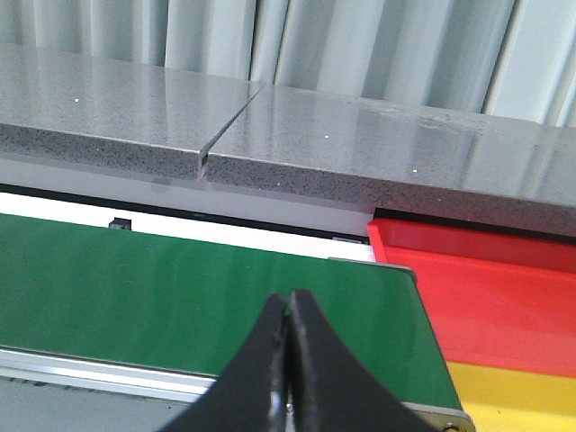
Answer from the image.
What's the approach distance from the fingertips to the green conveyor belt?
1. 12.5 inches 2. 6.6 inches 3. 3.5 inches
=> 2. 6.6 inches
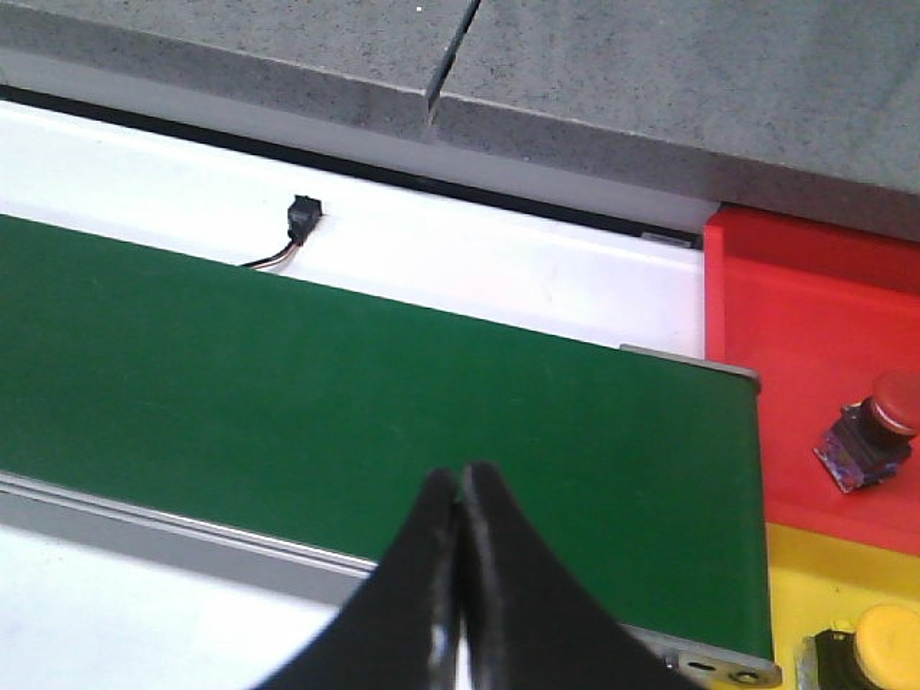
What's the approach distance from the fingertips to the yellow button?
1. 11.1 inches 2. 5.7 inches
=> 2. 5.7 inches
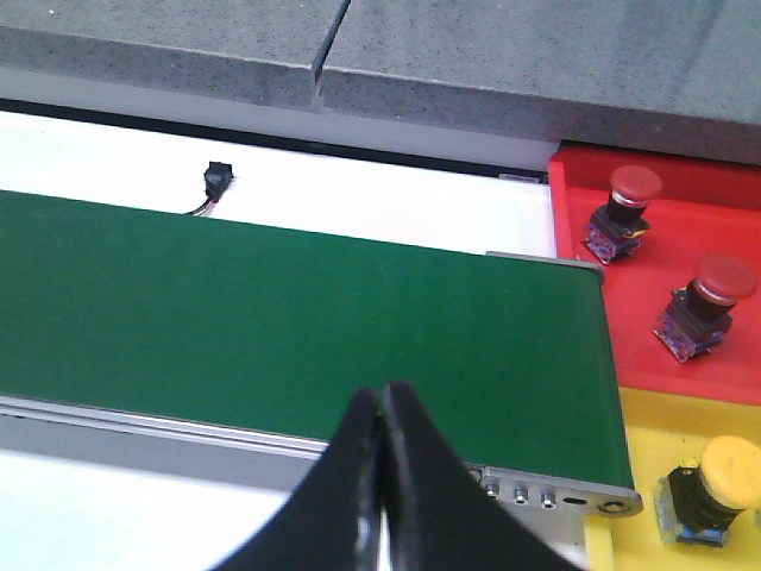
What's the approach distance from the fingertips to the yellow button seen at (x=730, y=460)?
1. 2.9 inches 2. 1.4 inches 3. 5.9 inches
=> 3. 5.9 inches
